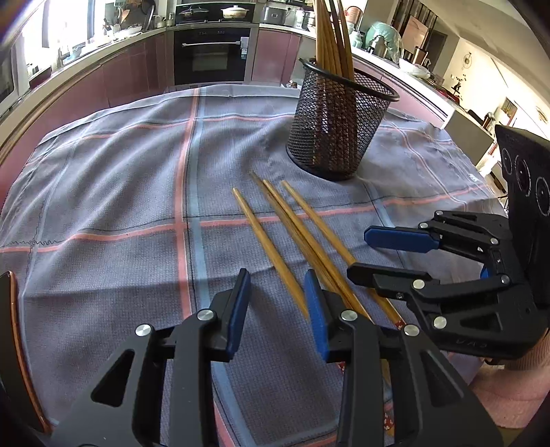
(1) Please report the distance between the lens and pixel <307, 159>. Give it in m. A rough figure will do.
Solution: Approximately 0.19 metres.
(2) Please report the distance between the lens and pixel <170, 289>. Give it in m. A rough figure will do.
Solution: Approximately 0.11 metres.
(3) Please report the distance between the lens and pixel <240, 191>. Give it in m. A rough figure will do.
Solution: Approximately 0.17 metres.
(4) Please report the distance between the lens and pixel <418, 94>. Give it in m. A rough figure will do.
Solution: Approximately 0.58 metres.
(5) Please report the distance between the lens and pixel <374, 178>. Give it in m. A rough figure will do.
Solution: Approximately 0.21 metres.
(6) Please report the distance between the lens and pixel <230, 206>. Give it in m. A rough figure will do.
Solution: Approximately 0.16 metres.
